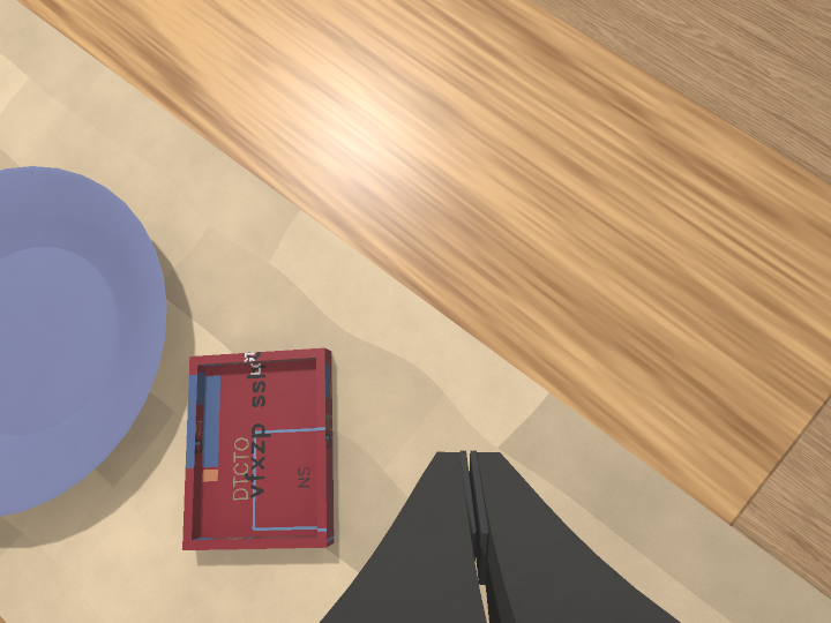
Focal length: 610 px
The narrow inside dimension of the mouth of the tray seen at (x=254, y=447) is 64 millimeters.
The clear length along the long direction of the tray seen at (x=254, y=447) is 88 millimeters.
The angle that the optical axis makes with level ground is 76°.
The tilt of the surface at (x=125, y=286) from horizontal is 24°.
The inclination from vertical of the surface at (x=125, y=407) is 58°.
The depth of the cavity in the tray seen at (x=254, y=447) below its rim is 8 millimeters.
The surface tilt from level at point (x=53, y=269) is 0°.
